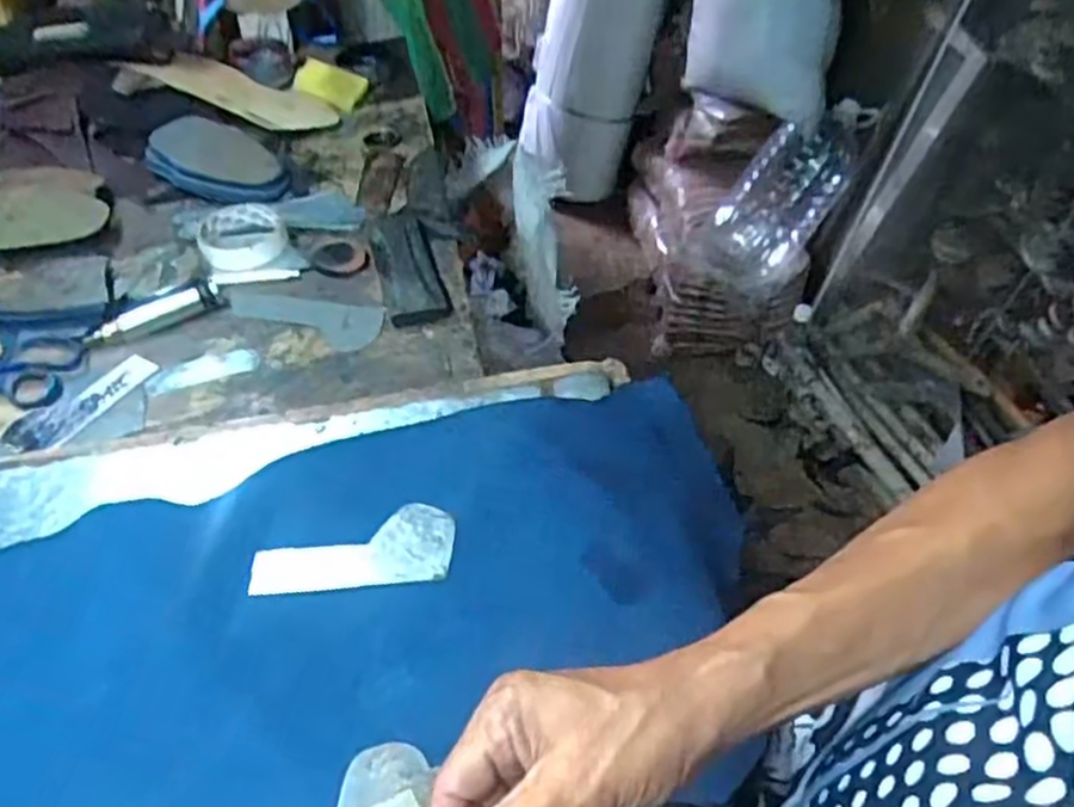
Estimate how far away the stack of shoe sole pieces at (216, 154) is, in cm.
95.9
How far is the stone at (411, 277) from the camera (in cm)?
81.7
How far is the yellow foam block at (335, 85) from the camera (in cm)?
108.4
